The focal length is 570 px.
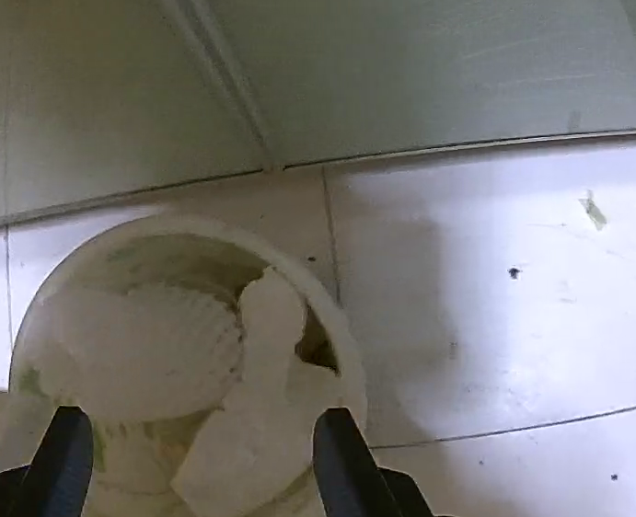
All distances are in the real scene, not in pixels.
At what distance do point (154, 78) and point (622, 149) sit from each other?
0.389 m

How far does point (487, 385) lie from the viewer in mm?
416

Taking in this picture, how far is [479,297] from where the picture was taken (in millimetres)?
424

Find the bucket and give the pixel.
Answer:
(184,376)

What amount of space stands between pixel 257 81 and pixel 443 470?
31.7 centimetres

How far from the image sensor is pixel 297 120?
0.301 m

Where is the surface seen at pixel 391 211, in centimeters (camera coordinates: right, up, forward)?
(5.8, 3.6, 43.5)

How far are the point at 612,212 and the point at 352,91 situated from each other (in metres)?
0.280

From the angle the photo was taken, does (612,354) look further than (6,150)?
Yes

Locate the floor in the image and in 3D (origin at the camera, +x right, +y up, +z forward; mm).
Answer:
(536, 338), at (173, -60, 418)

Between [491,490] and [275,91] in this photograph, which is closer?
[275,91]

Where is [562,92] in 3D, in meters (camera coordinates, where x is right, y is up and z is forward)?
(0.143, 0.093, 0.292)

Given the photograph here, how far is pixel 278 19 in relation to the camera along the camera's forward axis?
0.194 meters

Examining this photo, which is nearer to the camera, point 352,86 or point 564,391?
point 352,86

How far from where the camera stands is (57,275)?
0.885 ft

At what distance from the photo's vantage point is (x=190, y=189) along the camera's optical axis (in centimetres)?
43.9

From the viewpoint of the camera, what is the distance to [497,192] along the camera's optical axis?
1.415 feet

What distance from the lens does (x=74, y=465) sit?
94mm

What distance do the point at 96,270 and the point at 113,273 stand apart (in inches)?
0.46
